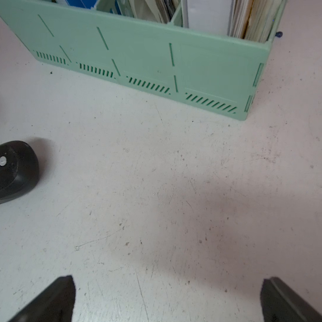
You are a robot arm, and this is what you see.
- Along the gripper's pointing direction, how far is the fingertip plane from the black mouse at (0, 174)? Answer in inches. Leave out the unit.
= 5.2
- What's the sideways correction so the jaws line up with the black mouse at (0, 174)? Answer in inches.
= 7.5 left
